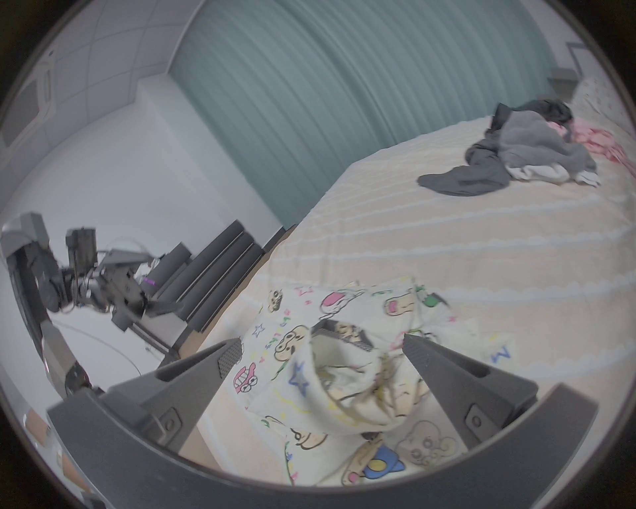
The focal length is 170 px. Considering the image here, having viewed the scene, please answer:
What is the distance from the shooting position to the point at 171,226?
1.44 metres

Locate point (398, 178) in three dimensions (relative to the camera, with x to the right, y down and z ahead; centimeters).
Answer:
(25.7, -23.9, 48.1)

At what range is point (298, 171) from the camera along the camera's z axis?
170.5 cm

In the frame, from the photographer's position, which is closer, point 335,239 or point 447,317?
point 447,317

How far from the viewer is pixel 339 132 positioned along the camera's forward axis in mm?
1265

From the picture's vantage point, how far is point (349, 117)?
113.8cm

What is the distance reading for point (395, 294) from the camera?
0.17 m

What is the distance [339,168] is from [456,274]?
1588mm

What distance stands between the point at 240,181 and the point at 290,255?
1899mm

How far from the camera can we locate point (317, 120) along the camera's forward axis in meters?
1.25

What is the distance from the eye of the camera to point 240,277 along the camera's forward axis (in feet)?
5.93

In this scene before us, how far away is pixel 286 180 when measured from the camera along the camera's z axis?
182.7cm

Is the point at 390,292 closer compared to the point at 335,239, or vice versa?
the point at 390,292

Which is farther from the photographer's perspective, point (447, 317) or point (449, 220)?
point (449, 220)

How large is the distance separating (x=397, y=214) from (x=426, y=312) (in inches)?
10.17

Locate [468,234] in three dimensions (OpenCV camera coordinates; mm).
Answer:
(219, -30, 198)

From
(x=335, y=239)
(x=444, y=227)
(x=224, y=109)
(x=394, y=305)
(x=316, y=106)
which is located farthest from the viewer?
(x=224, y=109)

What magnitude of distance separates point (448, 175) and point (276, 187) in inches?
75.64

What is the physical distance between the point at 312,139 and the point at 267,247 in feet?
4.55

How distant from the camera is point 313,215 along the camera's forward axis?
68.7cm

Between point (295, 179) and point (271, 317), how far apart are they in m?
1.81

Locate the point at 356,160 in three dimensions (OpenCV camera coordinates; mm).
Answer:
(351, -836, 1383)

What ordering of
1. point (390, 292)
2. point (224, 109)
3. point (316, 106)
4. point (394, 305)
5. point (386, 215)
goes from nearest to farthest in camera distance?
point (394, 305) < point (390, 292) < point (386, 215) < point (316, 106) < point (224, 109)
